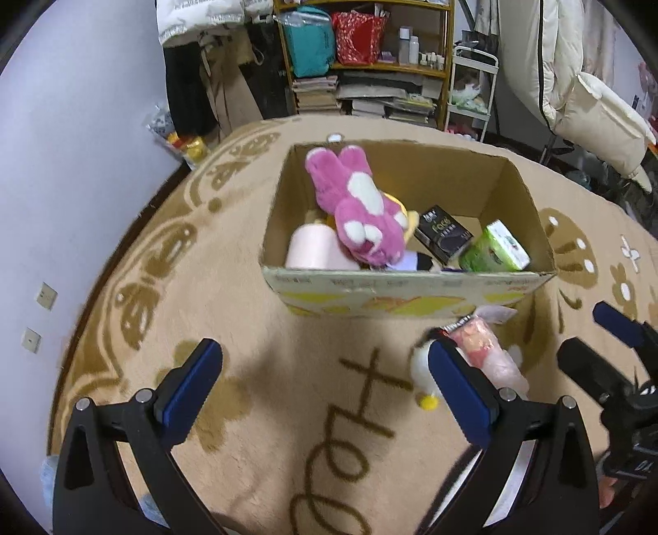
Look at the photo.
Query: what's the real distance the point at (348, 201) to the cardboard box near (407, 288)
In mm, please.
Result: Around 85 mm.
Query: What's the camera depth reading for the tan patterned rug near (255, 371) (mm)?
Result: Around 237 mm.
